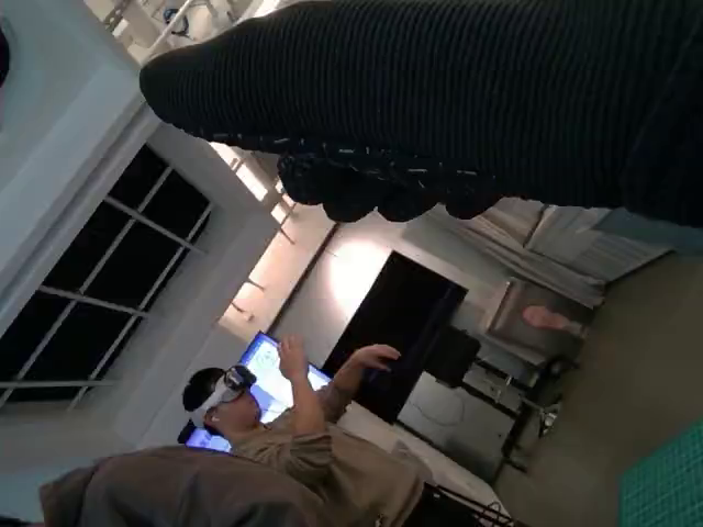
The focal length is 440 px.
* **glove pixel:** 461,99
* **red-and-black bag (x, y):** Red-and-black bag not found
